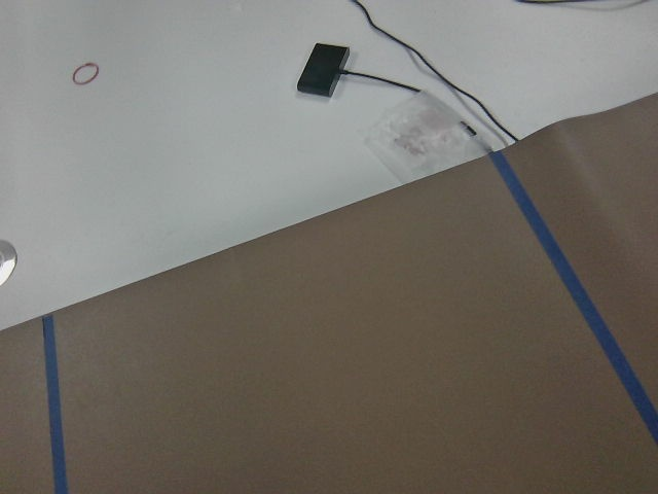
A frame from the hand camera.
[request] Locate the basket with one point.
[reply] I can't tell, because I don't see any basket.
